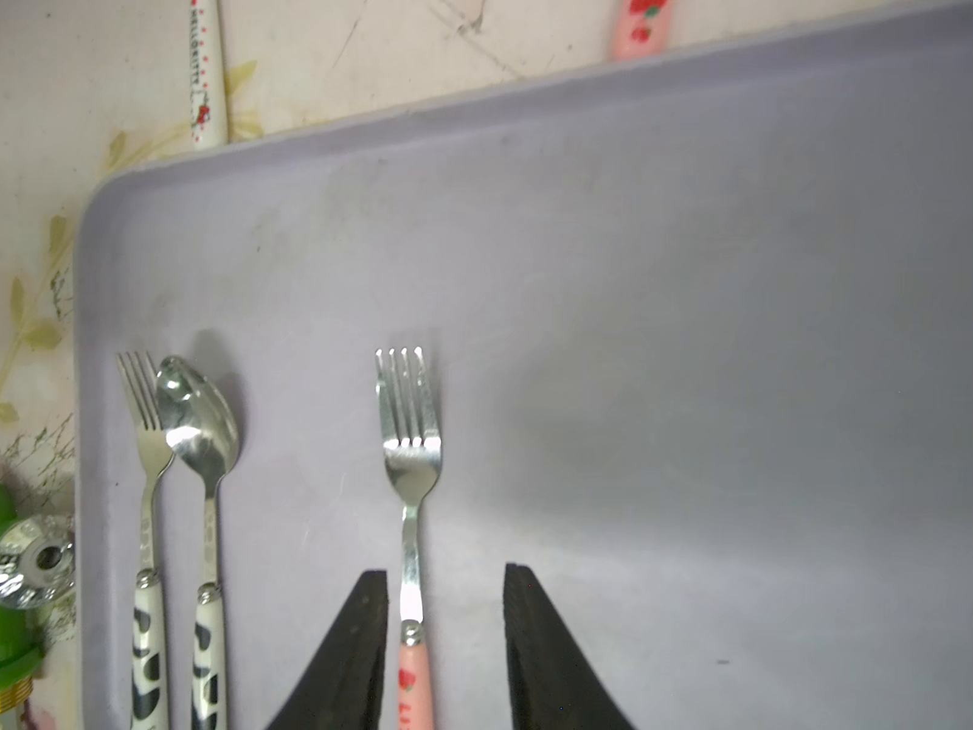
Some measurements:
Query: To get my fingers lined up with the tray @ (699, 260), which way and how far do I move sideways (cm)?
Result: right: 8.3 centimeters
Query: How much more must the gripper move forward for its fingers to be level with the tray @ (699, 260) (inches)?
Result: 2.8 inches
